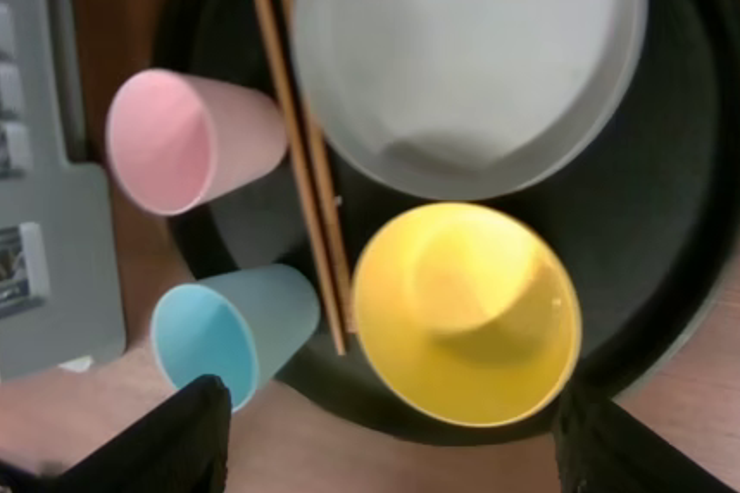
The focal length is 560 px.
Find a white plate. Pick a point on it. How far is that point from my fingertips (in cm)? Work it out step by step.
Where the fingertips would meet: at (387, 407), depth ≈ 9.5 cm
White plate: at (471, 2), depth ≈ 29.9 cm
Ahead = object depth − fingertip depth = 29.9 − 9.5 = 20.4 cm
Right of the fingertips ≈ 4.5 cm
Down from the fingertips ≈ -14.2 cm
Distance = √(ahead² + right² + down²) = √(20.4² + 4.5² + (-14.2)²) = 25.3 cm
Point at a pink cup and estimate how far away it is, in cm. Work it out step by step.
Pixel: (188, 133)
Opposite edges: (110, 166), (264, 95)
Apparent size = √((264 − 110)² + (166 − 95)²) = 170 px
True size ≈ 9.5 cm
Distance from the camera = focal length × true size ÷ apparent size = 560 × 9.5 ÷ 170 = 31.3 cm
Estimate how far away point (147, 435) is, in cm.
7.0
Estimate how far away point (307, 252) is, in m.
0.38
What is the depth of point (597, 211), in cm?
29.3
